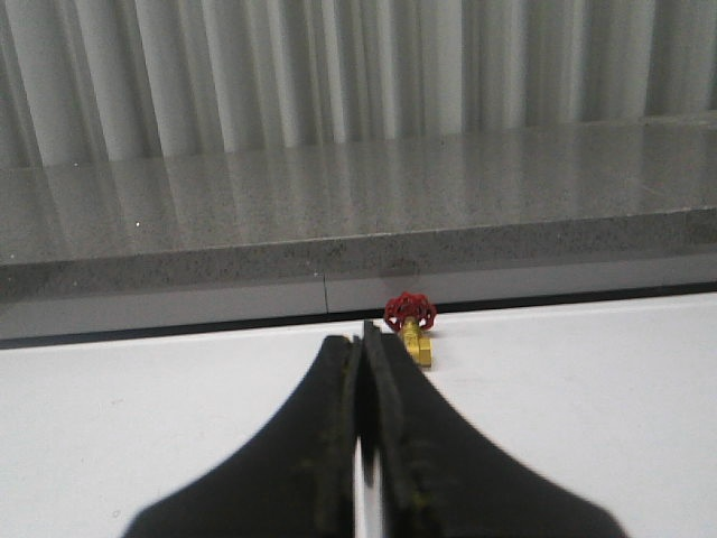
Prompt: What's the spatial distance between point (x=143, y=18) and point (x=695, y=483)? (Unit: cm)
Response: Around 111.3 centimetres

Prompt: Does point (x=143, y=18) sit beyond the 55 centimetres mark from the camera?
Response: Yes

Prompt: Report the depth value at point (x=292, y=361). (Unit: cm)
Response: Around 53.0 centimetres

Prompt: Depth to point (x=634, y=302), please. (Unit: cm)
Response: Around 57.9 centimetres

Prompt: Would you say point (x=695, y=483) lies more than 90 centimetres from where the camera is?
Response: No

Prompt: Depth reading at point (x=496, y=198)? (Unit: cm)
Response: Around 64.5 centimetres

